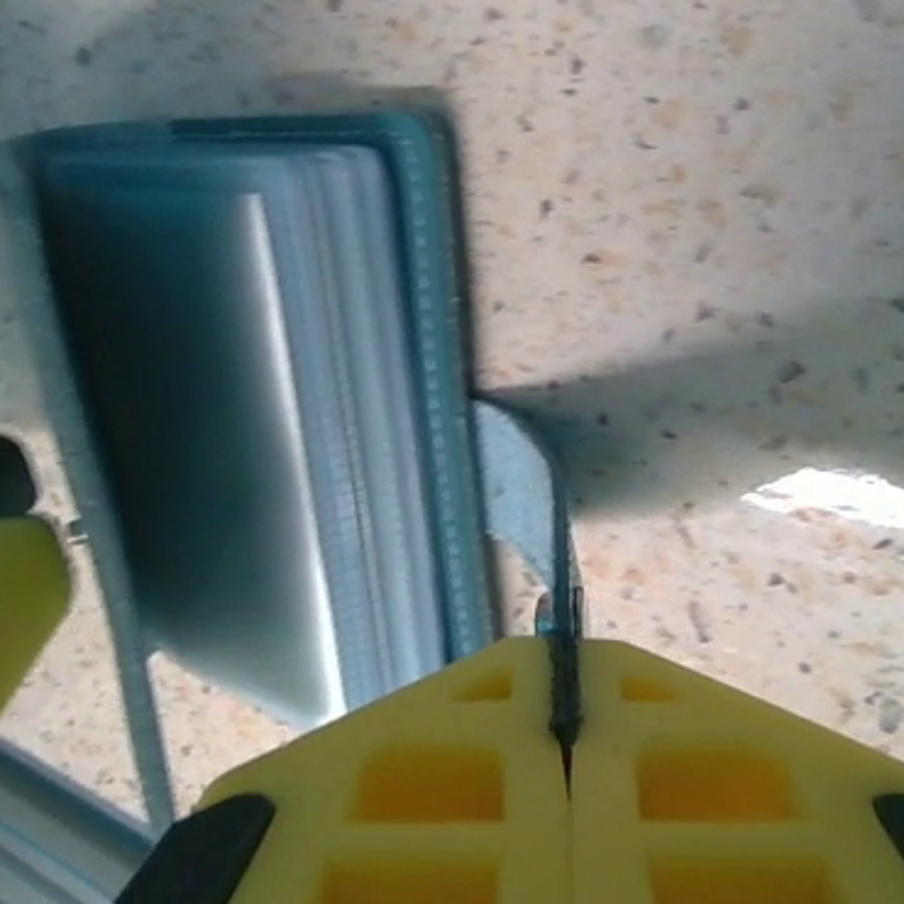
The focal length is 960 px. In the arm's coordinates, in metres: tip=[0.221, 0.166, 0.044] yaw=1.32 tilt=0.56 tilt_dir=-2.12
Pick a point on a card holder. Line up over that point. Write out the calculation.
Card holder: pixel (260, 448)
Going straight down, the gripper lands at: (723, 520)
Gap right in the picture ≈ -0.064 m
Gap up in the picture ≈ 0.004 m
Picture right, in the arm's axes = (cos(yaw), sin(yaw)) = (cos(1.32), sin(1.32)) = (0.248, 0.969)
Picture up, in the arm's axes = (-sin(yaw), cos(yaw)) = (-0.969, 0.248)
Move = gap right · picture right + gap up · picture up = -0.064 · (0.248, 0.969) + 0.004 · (-0.969, 0.248) = (-0.020, -0.061) m
Goal = tip + move = (0.221, 0.166) + (-0.020, -0.061) = (0.201, 0.105) m
Distance to move = √((-0.020)² + (-0.061)²) = 0.064 m
Lined up before moving (within 0.02 m)? 0.064 ≥ 0.02, so no
